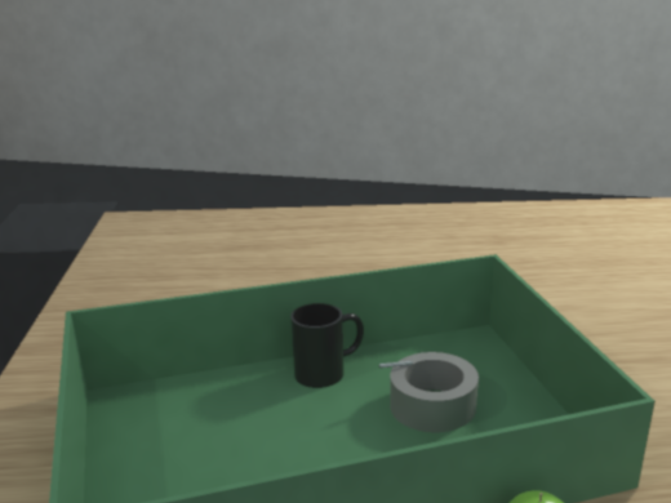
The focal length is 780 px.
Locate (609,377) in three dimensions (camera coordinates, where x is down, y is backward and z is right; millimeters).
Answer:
(144, -863, 315)

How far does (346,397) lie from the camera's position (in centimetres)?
102.0

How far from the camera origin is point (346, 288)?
1098 mm

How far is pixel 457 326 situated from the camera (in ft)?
3.848

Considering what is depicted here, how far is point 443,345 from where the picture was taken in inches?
44.72

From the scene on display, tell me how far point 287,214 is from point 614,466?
97.2cm

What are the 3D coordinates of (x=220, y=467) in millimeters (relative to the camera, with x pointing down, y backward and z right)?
(251, -900, -134)

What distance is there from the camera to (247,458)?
0.913m

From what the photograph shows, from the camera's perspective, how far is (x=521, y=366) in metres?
1.074

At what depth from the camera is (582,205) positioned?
5.445 feet

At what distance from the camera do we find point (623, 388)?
0.837 metres

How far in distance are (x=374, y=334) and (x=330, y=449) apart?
25.5 cm

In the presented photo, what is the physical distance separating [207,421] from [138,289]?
1.376ft

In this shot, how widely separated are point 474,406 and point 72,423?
47.2 cm
